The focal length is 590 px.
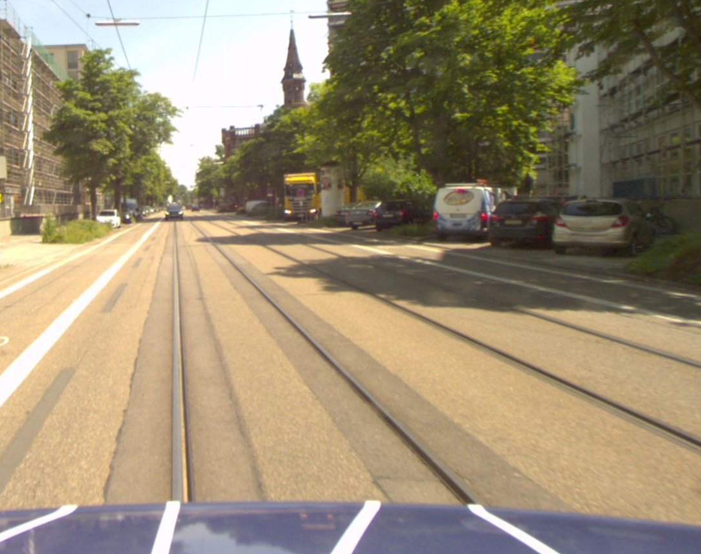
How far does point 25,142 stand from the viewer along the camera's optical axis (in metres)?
59.3

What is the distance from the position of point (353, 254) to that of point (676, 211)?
45.1ft

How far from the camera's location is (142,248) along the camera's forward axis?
21324mm

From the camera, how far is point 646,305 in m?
10.9

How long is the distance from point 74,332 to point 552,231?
43.6ft

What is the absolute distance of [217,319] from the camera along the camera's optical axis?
337 inches

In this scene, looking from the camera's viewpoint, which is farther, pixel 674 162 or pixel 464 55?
pixel 674 162

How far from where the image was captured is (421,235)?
2470 cm

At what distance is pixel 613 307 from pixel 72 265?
12550 millimetres

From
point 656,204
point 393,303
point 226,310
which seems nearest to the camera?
point 226,310

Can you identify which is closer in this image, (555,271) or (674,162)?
(555,271)

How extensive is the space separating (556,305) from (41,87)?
7685 cm

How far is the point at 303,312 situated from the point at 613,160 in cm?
3555

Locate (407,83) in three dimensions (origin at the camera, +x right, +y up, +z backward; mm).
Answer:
(2229, 8675, -27575)

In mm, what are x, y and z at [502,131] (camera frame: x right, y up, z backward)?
(6138, 6480, -28431)

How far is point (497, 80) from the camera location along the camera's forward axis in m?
26.2

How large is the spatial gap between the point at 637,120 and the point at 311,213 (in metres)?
21.0

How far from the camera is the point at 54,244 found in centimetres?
2351

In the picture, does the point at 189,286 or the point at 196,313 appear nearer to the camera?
the point at 196,313

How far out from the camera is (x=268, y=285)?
12.1m

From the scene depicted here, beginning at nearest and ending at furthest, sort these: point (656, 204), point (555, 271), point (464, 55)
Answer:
point (555, 271) < point (464, 55) < point (656, 204)

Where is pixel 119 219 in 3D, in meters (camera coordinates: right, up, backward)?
(-17.05, 4.00, -40.80)

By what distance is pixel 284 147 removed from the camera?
195 feet
